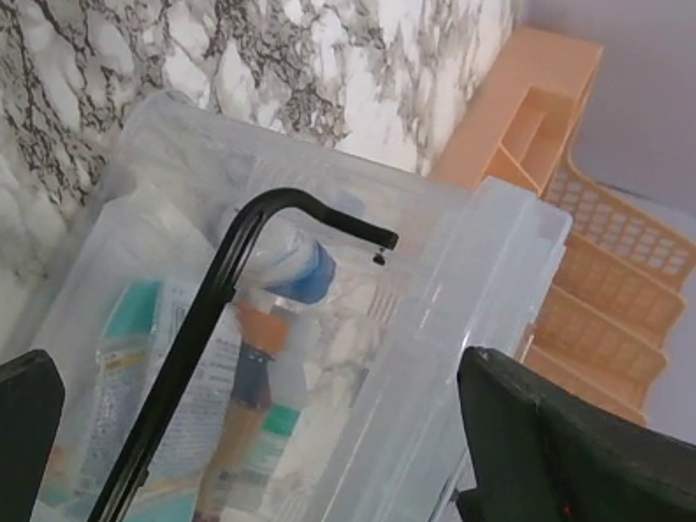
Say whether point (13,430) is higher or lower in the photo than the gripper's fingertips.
lower
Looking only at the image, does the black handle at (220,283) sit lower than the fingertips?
no
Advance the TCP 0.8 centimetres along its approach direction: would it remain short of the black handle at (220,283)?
yes
